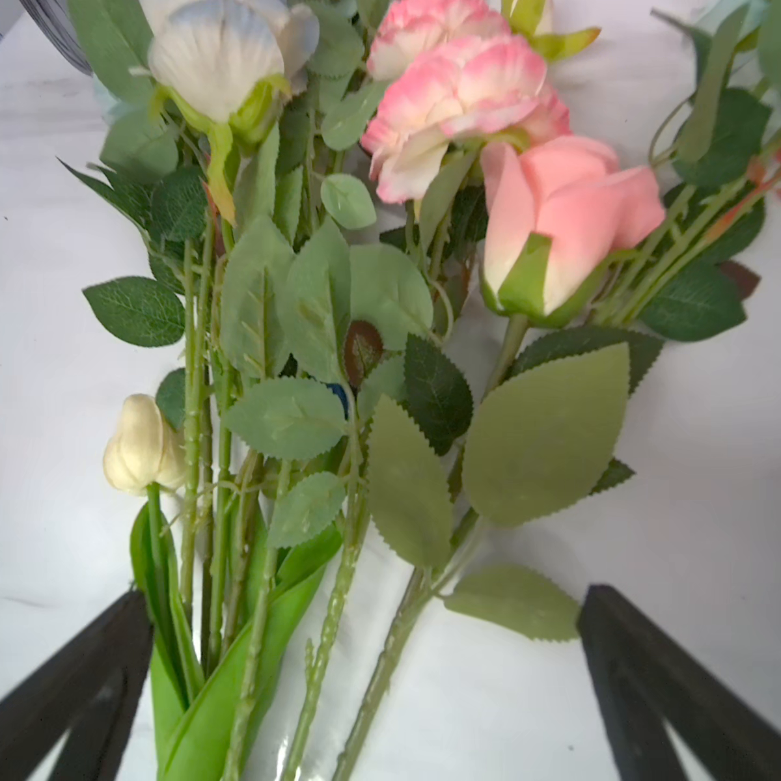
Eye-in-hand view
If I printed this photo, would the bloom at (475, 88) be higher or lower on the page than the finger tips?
higher
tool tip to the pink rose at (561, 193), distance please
approx. 132mm
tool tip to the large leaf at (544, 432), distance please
approx. 88mm
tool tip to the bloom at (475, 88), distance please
approx. 153mm
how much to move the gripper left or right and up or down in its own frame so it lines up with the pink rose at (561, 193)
right 63mm and up 74mm
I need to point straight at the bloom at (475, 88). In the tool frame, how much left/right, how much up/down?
right 36mm and up 103mm
